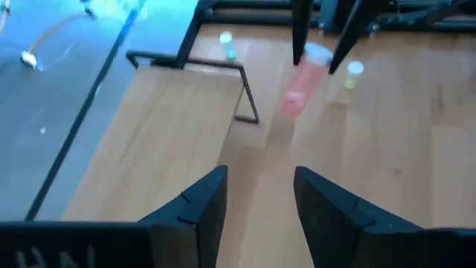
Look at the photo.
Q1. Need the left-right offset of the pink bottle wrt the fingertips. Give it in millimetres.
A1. 52 millimeters to the right

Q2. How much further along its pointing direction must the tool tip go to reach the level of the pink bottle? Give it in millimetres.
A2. 117 millimeters

